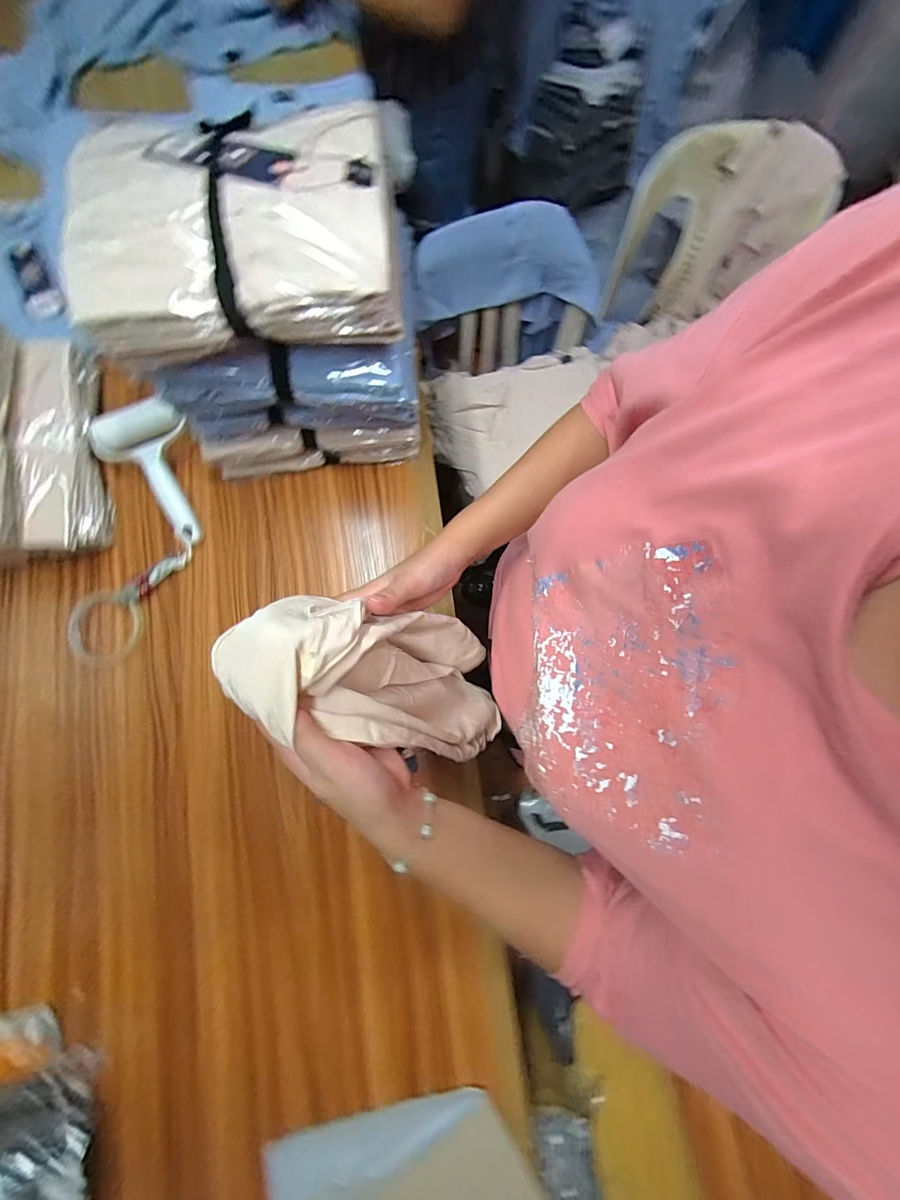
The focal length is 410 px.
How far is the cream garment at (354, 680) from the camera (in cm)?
36.2
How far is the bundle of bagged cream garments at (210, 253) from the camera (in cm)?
34.7
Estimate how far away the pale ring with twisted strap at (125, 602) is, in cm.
51.3
